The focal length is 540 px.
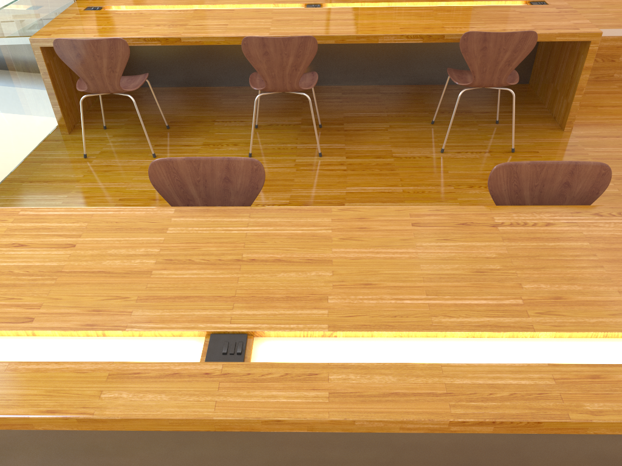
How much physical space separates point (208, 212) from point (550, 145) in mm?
2339

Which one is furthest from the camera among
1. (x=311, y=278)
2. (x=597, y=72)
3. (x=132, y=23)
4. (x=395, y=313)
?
(x=597, y=72)

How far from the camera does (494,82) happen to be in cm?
291

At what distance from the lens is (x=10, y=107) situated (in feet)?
9.86

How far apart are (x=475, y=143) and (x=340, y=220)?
6.17ft

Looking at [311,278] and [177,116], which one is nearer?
[311,278]

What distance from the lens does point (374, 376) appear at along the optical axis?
1195mm

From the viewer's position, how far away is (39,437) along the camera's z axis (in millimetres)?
1200

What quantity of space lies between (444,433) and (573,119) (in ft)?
8.93

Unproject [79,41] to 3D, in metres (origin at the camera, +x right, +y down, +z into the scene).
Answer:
(-1.18, -0.97, 2.73)

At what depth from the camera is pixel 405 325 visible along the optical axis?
1.31 m

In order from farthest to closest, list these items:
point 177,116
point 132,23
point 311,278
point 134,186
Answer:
point 177,116 > point 132,23 > point 134,186 > point 311,278

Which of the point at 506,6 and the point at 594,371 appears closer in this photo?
the point at 594,371

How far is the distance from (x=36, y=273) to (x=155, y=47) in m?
2.72

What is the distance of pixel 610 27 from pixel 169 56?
10.1 feet

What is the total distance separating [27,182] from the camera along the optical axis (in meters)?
2.96

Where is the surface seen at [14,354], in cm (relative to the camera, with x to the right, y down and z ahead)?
(-71, 29, 129)

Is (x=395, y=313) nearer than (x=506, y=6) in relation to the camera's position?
Yes

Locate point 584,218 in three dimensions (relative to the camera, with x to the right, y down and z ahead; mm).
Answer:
(828, -43, 1633)

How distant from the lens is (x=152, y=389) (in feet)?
3.86

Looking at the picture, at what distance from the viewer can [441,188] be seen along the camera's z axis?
9.36 feet

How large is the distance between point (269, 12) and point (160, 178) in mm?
1940

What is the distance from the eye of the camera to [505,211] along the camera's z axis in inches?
65.7
